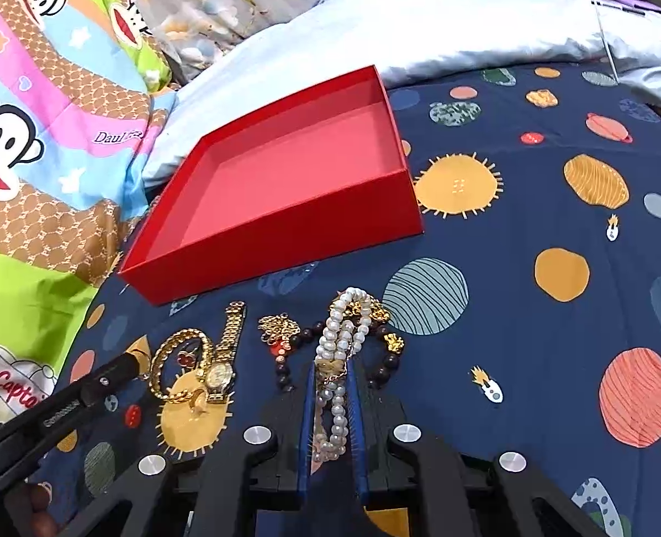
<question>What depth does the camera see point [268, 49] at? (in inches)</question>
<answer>31.5 in</answer>
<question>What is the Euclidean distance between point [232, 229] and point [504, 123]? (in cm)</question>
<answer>25.0 cm</answer>
